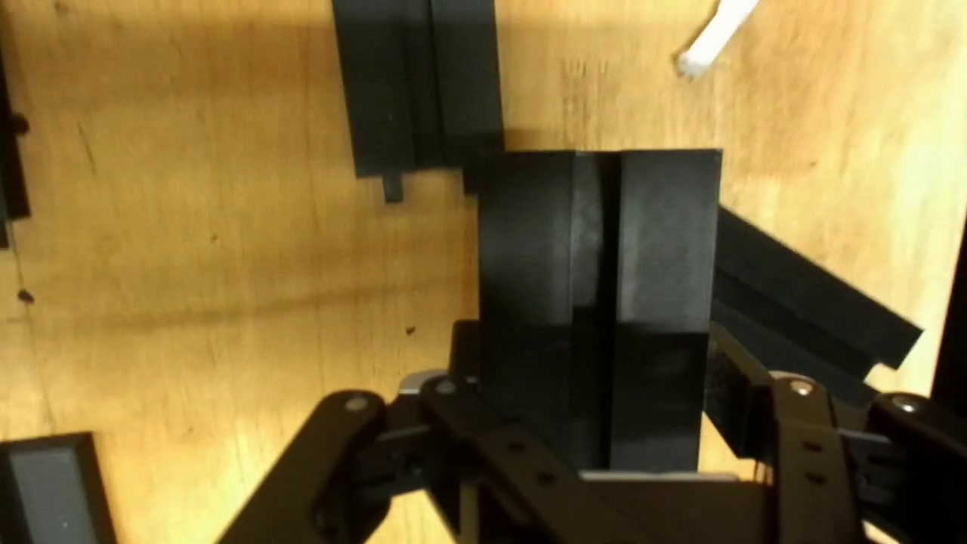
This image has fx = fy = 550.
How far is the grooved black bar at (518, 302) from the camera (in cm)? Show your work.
True span ~ 2.4 cm
Opposite edges: (480, 302), (570, 302)
Apparent span = 570 - 480 = 90 px
Depth = focal length * true span / apparent span = 550 * 2.4 / 90 = 14.7 cm
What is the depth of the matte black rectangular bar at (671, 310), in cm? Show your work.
True span ~ 2.6 cm
Opposite edges: (617, 308), (710, 312)
Apparent span = sqrt((710 - 617)**2 + (312 - 308)**2) = 93 px
Depth = focal length * true span / apparent span = 550 * 2.6 / 93 = 15.4 cm
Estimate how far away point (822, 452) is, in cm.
9.3
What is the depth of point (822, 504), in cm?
8.0
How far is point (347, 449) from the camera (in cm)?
9.8
